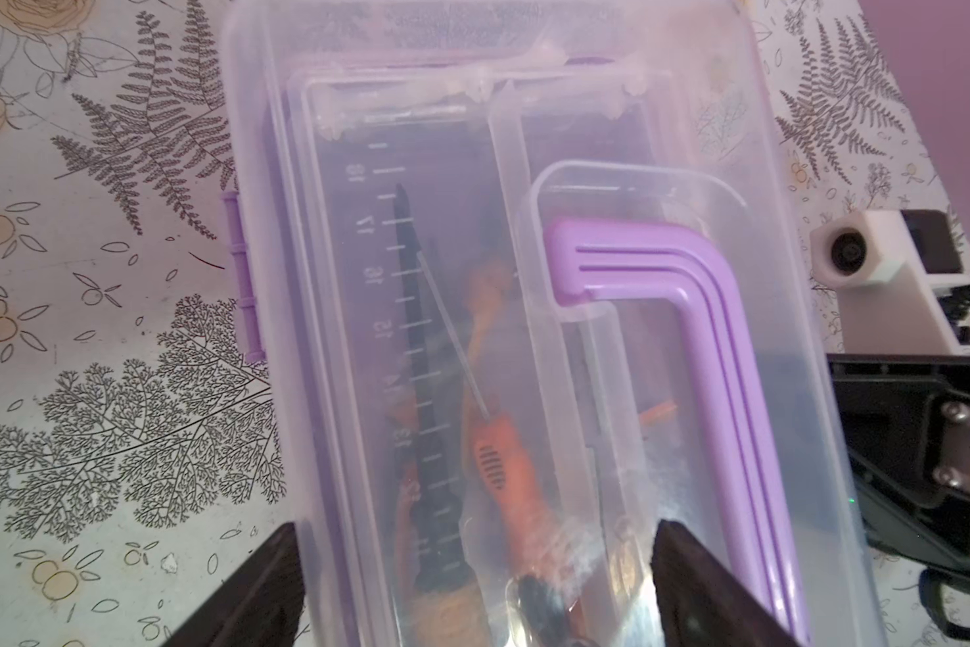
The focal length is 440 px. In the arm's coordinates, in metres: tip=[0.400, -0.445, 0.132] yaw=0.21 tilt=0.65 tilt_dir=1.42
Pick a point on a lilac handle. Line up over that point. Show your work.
Lilac handle: at (612, 259)
Going straight down, the gripper lands at: (410, 443)
Gap right in the picture ≈ 0.033 m
Gap up in the picture ≈ 0.059 m
Picture right, in the arm's axes = (cos(yaw), sin(yaw)) = (cos(0.21), sin(0.21)) = (0.978, 0.208)
Picture up, in the arm's axes = (-sin(yaw), cos(yaw)) = (-0.208, 0.978)
Move = gap right × picture right + gap up × picture up = 0.033 × (0.978, 0.208) + 0.059 × (-0.208, 0.978) = (0.020, 0.065) m
Goal = tip + move = (0.400, -0.445) + (0.020, 0.065) = (0.420, -0.380) m
Length of the move = √(0.020² + 0.065²) = 0.068 m
Lined up to begin with (within 0.02 m)? 0.068 ≥ 0.02, so no
